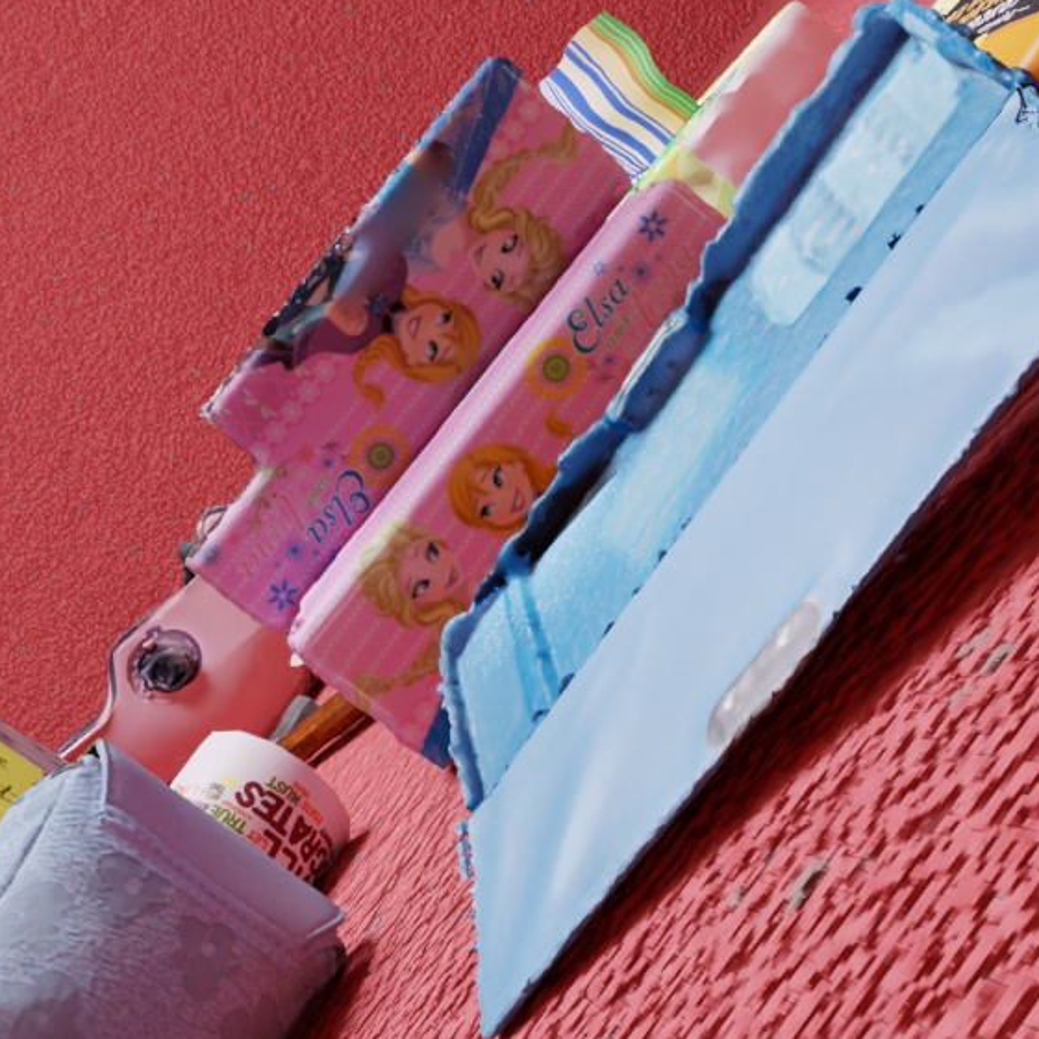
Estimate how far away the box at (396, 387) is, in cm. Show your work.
Edge pixels: (558, 108), (189, 599)
Physical size ≈ 22.9 cm
Apparent size = √((558 - 189)² + (599 - 108)²) = 614 px
Focal length ≈ 1700 px
Distance from the camera = focal length · physical size / apparent size = 1700 · 22.9 / 614 = 63.4 cm
